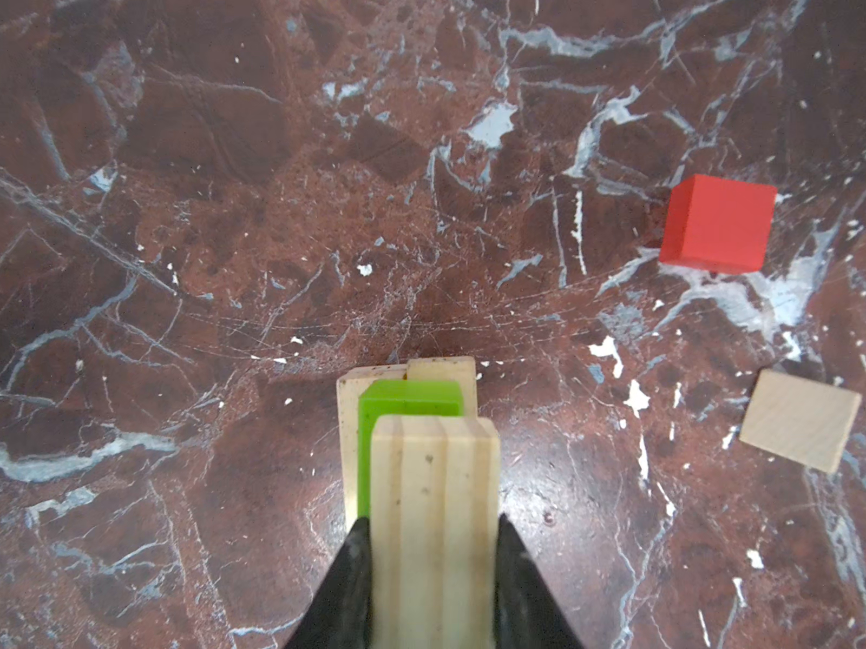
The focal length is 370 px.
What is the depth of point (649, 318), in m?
0.154
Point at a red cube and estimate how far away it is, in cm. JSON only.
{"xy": [721, 212], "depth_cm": 13.7}
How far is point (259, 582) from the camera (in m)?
0.168
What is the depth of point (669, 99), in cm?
15.0
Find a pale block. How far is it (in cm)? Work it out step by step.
Pixel: (432, 456)
Edge pixels: (370, 531), (496, 533)
Size in pixels = √((496 − 370)² + (533 − 531)²) = 126 px
Real size ≈ 2.8 cm
Depth = focal length × real size / size in pixels = 370 × 2.8 / 126 = 8.2 cm
